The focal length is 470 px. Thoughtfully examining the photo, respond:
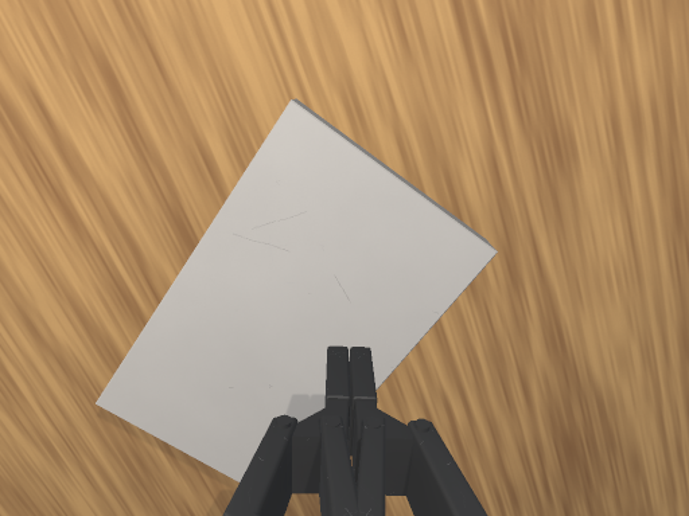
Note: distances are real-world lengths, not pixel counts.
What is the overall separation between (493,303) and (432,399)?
0.073m

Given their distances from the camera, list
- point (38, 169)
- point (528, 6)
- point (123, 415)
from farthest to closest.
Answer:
point (123, 415) > point (38, 169) > point (528, 6)

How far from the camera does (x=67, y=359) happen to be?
28.4cm

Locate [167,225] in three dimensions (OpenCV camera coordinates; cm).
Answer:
(-9.7, -1.8, 25.6)

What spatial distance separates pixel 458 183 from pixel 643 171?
0.315 feet

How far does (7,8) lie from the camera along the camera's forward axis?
0.221 meters

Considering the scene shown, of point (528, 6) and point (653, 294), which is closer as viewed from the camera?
point (528, 6)

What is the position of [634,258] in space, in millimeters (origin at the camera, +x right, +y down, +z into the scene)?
(161, 0, 259)

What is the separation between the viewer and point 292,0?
219 mm

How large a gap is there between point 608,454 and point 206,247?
28.4cm

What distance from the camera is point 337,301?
0.795 feet

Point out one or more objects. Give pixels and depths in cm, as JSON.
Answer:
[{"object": "box", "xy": [291, 293], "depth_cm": 24.1}]

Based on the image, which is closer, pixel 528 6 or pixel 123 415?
pixel 528 6

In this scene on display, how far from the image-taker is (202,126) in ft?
0.781

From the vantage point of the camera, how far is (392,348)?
251 mm

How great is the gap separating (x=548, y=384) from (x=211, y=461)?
0.685 ft

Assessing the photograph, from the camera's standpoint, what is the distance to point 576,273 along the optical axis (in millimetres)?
262

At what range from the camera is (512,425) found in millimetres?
296
